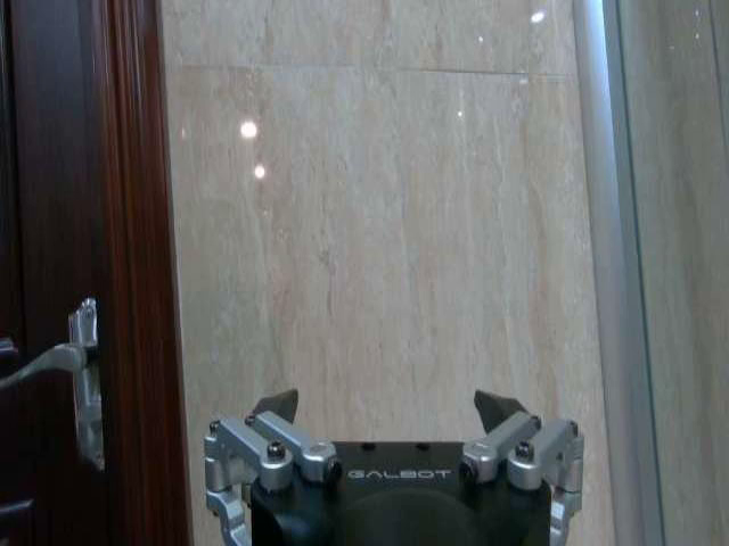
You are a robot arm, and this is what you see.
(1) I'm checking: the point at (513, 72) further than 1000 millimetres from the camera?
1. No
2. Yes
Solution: 1. No
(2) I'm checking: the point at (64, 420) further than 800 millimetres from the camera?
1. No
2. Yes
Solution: 1. No
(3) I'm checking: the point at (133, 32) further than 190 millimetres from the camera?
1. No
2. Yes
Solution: 2. Yes
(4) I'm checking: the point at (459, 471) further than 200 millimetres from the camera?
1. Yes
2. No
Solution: 2. No
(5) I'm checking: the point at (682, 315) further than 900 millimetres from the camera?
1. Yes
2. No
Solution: 2. No
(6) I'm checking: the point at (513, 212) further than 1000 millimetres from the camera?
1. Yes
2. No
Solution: 2. No
